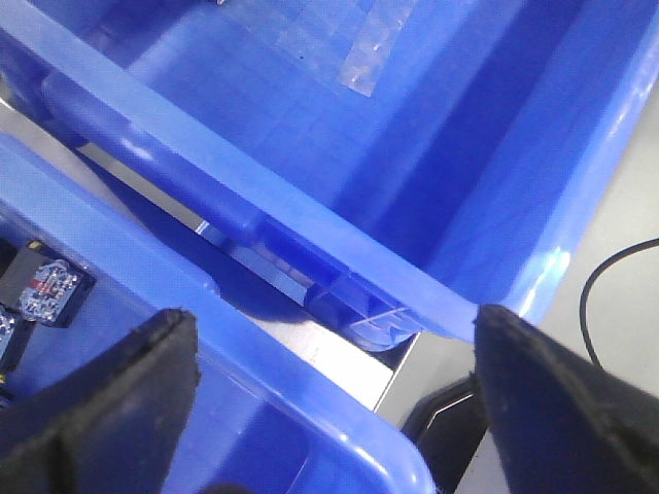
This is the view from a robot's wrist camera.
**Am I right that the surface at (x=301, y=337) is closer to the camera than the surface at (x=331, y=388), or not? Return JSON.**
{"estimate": false}

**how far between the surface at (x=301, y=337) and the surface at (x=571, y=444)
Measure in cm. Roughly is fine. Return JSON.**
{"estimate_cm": 26}

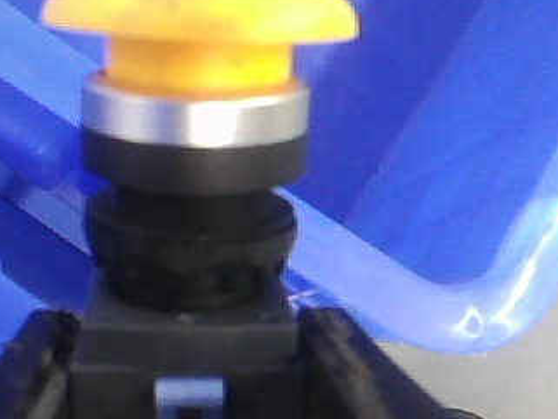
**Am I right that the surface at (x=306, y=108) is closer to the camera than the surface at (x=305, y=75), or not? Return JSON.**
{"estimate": true}

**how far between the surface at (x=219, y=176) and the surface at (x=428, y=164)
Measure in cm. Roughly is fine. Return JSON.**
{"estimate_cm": 22}

